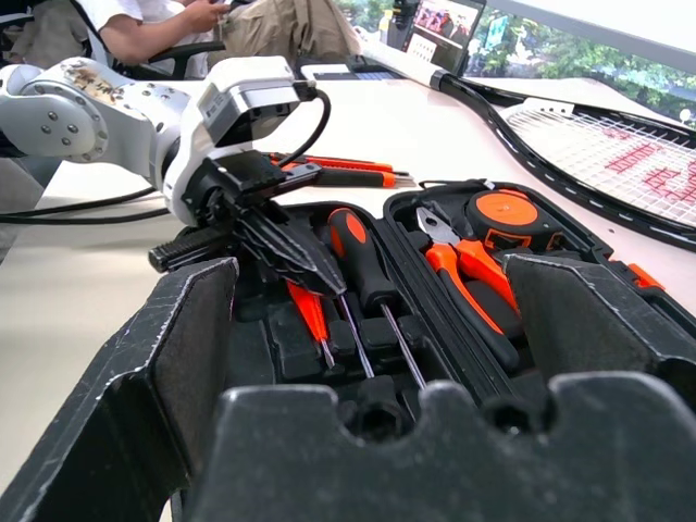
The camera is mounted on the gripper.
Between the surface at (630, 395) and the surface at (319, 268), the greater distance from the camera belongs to the surface at (319, 268).
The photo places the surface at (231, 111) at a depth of 21 centimetres.
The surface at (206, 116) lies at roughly 22 centimetres from the camera.
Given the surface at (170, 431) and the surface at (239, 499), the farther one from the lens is the surface at (170, 431).
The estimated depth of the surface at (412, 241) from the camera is 29 centimetres.
